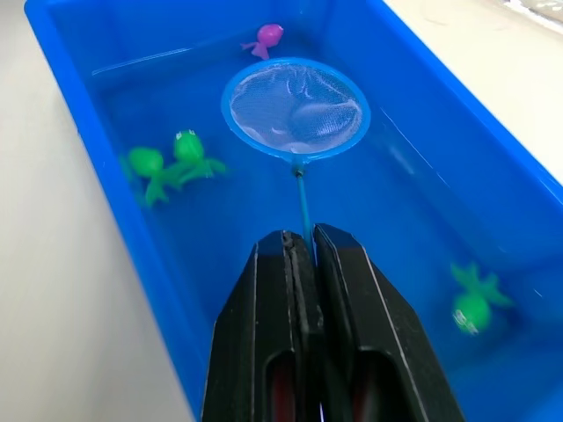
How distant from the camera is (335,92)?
18.3 centimetres

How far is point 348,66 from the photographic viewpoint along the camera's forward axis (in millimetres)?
251

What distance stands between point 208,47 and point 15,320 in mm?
206

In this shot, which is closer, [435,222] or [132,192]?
[132,192]

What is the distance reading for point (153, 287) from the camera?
0.12 m

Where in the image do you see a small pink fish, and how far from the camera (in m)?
(266,36), 0.249 m

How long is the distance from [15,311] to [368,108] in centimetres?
21.4

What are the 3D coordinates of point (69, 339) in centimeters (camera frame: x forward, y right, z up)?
(17.5, -10.9, -6.8)

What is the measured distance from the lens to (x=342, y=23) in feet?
0.78

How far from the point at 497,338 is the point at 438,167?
0.10 m

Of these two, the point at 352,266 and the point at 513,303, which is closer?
the point at 352,266

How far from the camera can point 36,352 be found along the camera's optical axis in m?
0.17

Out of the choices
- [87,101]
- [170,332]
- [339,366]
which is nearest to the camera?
[339,366]

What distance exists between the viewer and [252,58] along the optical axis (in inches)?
10.08

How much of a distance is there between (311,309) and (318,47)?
0.25m

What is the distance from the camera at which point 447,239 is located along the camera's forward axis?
0.21 meters

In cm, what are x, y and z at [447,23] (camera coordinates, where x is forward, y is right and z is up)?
(33.4, 16.3, 18.2)

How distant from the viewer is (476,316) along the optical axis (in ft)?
0.61

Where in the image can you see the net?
(294,110)
